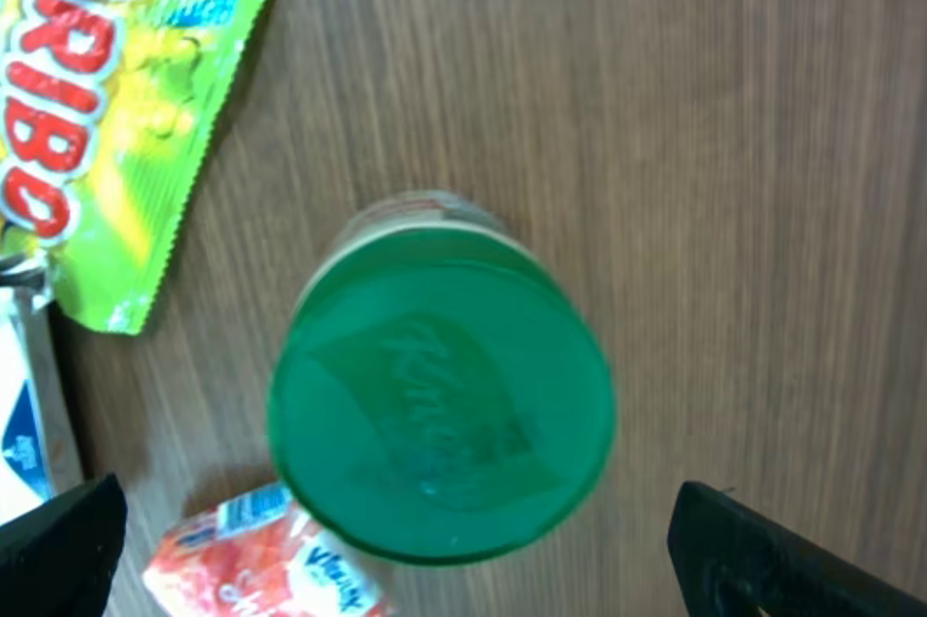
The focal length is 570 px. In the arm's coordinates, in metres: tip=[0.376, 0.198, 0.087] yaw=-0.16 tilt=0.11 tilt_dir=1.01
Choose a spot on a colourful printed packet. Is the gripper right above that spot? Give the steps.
Colourful printed packet: pixel (35, 95)
Where the gripper would land: (393, 455)
Gap right in the picture ≈ -0.093 m
Gap up in the picture ≈ 0.066 m
Picture right, in the arm's axes = (cos(yaw), sin(yaw)) = (cos(-0.16), sin(-0.16)) = (0.987, -0.159)
Picture up, in the arm's axes = (-sin(yaw), cos(yaw)) = (0.159, 0.987)
Move = gap right × picture right + gap up × picture up = -0.093 × (0.987, -0.159) + 0.066 × (0.159, 0.987) = (-0.081, 0.080) m
Goal = tip + move = (0.376, 0.198) + (-0.081, 0.080) = (0.295, 0.278) m
Distance to move = √((-0.081)² + 0.080²) = 0.114 m
Lined up (within 0.02 m)? 0.114 ≥ 0.02, so no
